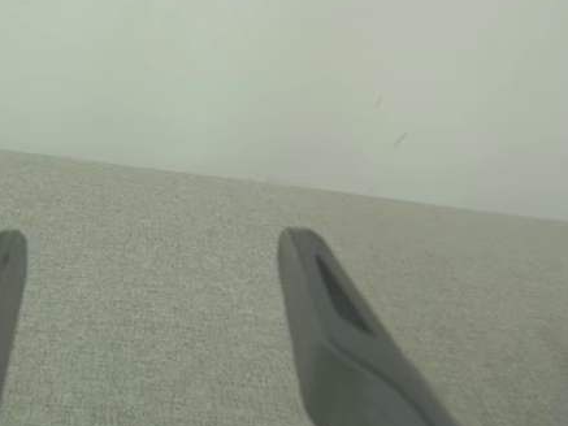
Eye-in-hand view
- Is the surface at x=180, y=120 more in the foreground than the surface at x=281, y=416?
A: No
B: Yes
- A
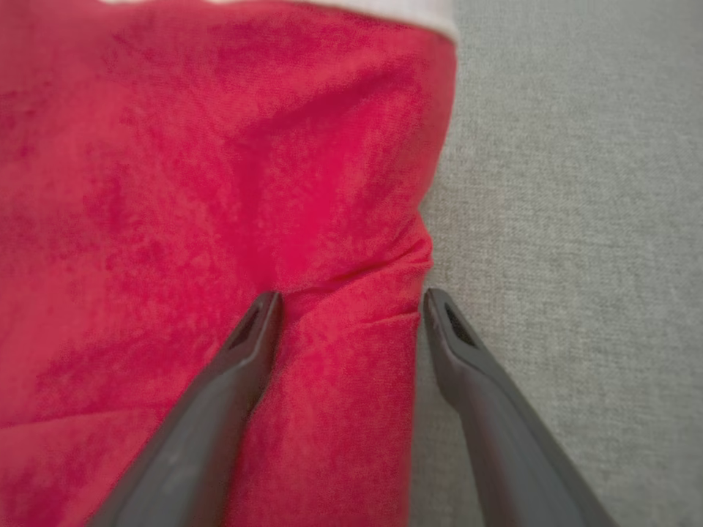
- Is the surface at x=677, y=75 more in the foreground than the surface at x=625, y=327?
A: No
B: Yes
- A
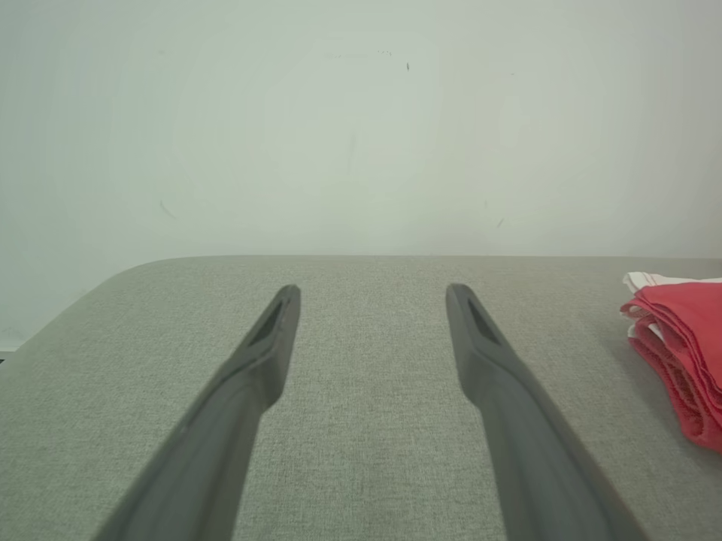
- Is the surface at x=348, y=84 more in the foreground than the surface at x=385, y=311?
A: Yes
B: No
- B
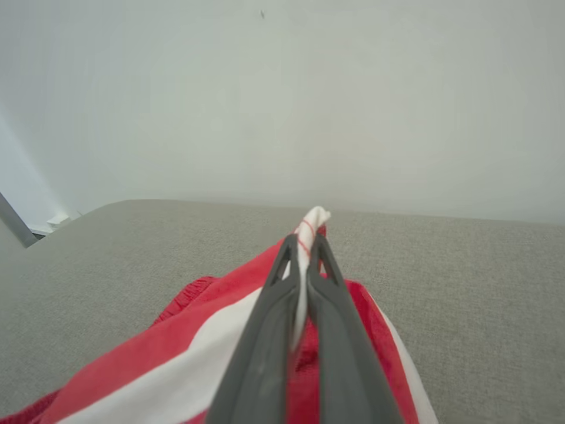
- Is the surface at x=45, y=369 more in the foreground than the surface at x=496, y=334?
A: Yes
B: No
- B
